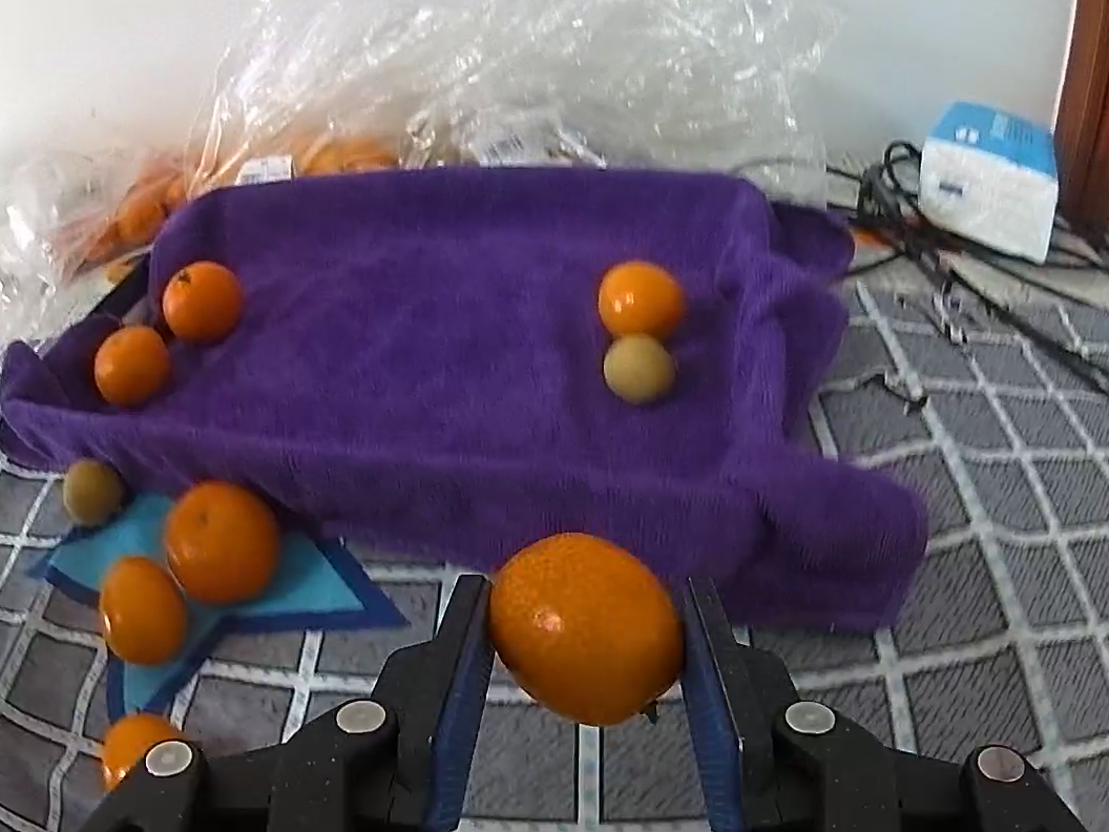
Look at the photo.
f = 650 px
1. How far back from the lens is the oval orange fruit at <639, 295>?
A) 6.9 cm
B) 45.9 cm
C) 24.4 cm
D) 12.9 cm
C) 24.4 cm
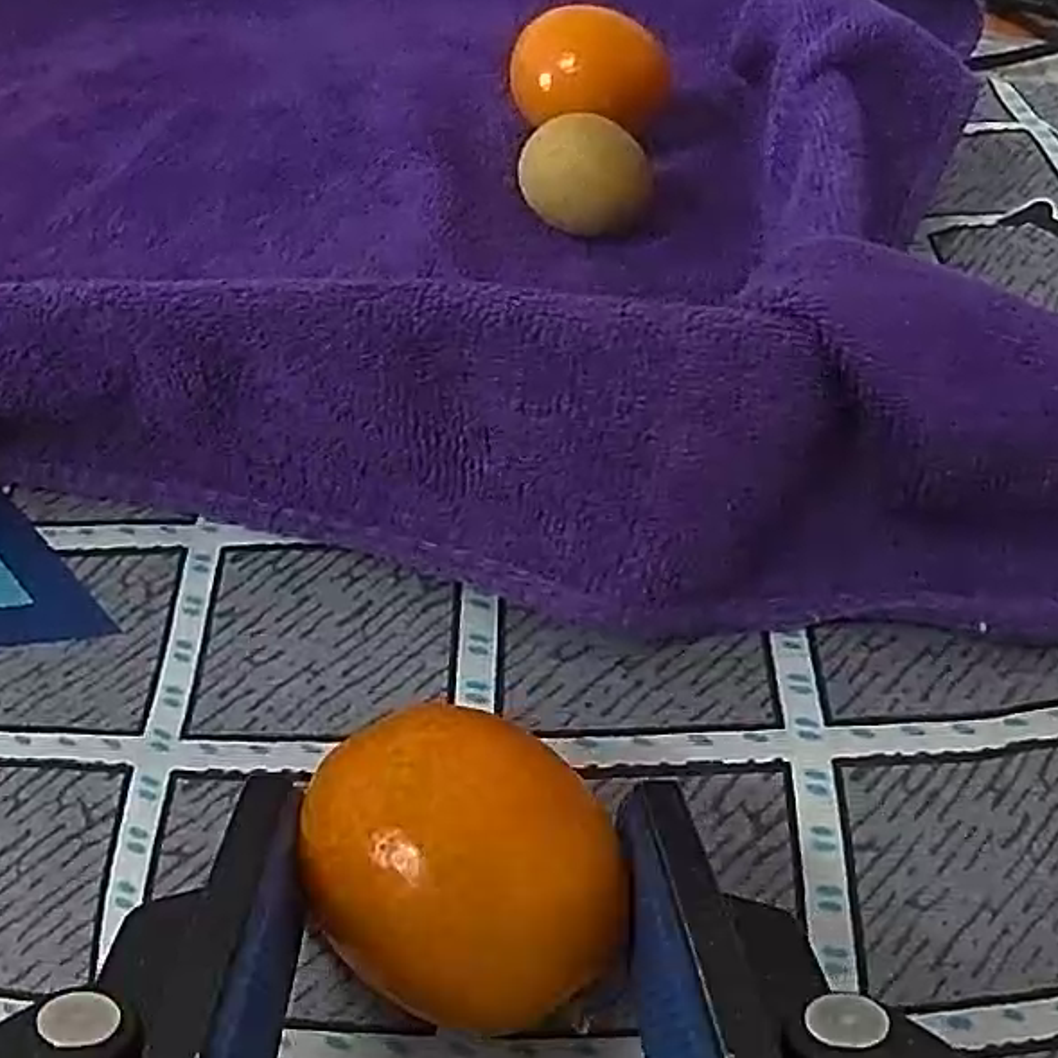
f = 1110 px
2. How far back from the lens is the small yellow-green round fruit at <584, 169>?
A) 19.5 cm
B) 2.4 cm
C) 9.7 cm
D) 4.9 cm
A) 19.5 cm
